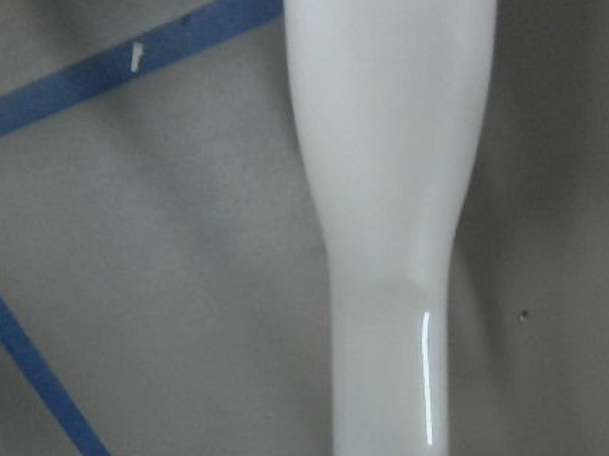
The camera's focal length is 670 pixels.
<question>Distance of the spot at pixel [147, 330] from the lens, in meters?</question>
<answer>It's about 0.221 m away.</answer>
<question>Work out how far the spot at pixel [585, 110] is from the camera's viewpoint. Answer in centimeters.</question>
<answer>18.7 cm from the camera.</answer>
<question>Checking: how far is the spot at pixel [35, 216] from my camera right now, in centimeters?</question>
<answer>The spot at pixel [35, 216] sits about 20.6 cm away.</answer>
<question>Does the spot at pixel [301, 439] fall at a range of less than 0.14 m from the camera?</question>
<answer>no</answer>
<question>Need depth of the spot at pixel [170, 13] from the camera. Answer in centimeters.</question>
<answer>Looks like 18.2 cm.</answer>
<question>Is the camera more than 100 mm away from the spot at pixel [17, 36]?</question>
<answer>yes</answer>
